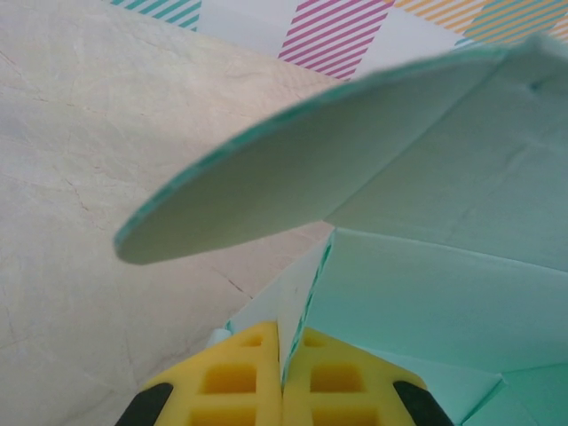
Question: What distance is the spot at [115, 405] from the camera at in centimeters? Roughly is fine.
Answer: 14

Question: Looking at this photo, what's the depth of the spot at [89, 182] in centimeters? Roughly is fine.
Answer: 20

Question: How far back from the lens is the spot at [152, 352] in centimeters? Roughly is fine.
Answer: 16

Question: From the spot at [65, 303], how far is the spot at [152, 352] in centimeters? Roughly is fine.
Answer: 5

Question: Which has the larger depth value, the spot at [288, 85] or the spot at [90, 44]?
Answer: spot at [288, 85]

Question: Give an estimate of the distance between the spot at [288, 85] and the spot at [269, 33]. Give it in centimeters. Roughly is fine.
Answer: 7

